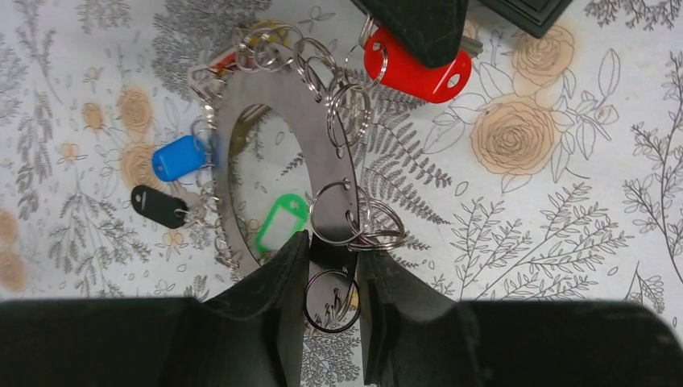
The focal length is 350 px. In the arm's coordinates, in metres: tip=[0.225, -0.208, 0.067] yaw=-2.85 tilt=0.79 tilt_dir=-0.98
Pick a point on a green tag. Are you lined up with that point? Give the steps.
Green tag: pixel (287, 215)
Going straight down, the gripper lands at: (338, 240)
Gap right in the picture ~ -0.051 m
Gap up in the picture ~ -0.002 m
Picture right, in the arm's axes = (cos(yaw), sin(yaw)) = (cos(-2.85), sin(-2.85)) = (-0.958, -0.287)
Picture up, in the arm's axes = (-sin(yaw), cos(yaw)) = (0.287, -0.958)
Move = gap right * picture right + gap up * picture up = -0.051 * (-0.958, -0.287) + (-0.002) * (0.287, -0.958) = (0.048, 0.017) m
New position = tip + move = (0.225, -0.208) + (0.048, 0.017) = (0.273, -0.191) m
Length of the move = sqrt(0.048**2 + 0.017**2) = 0.051 m
Lined up (within 0.02 m)? 0.051 >= 0.02, so no
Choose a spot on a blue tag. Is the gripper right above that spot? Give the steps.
Blue tag: pixel (179, 159)
Going straight down, the gripper lands at: (338, 240)
Gap right in the picture ~ -0.121 m
Gap up in the picture ~ 0.033 m
Picture right, in the arm's axes = (cos(yaw), sin(yaw)) = (cos(-2.85), sin(-2.85)) = (-0.958, -0.287)
Picture up, in the arm's axes = (-sin(yaw), cos(yaw)) = (0.287, -0.958)
Move = gap right * picture right + gap up * picture up = -0.121 * (-0.958, -0.287) + 0.033 * (0.287, -0.958) = (0.125, 0.003) m
New position = tip + move = (0.225, -0.208) + (0.125, 0.003) = (0.350, -0.205) m
Length of the move = sqrt(0.125**2 + 0.003**2) = 0.125 m
Lined up (within 0.02 m)? 0.125 >= 0.02, so no
